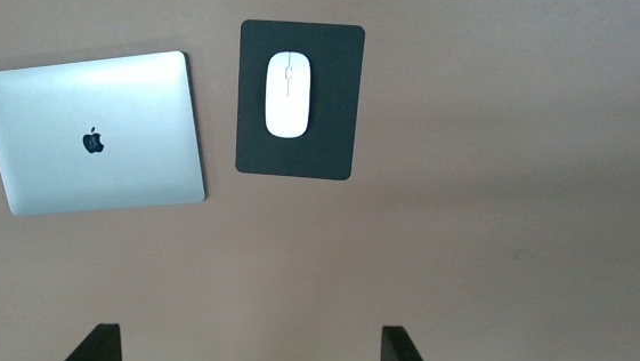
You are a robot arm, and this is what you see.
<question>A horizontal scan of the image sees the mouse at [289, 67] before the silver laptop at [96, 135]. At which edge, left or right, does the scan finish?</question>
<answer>Left</answer>
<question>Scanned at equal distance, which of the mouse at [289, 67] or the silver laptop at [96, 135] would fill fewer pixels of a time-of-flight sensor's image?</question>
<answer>The mouse</answer>
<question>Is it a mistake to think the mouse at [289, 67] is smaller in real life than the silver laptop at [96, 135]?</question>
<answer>No</answer>
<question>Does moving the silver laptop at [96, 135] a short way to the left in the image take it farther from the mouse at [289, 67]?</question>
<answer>Yes</answer>
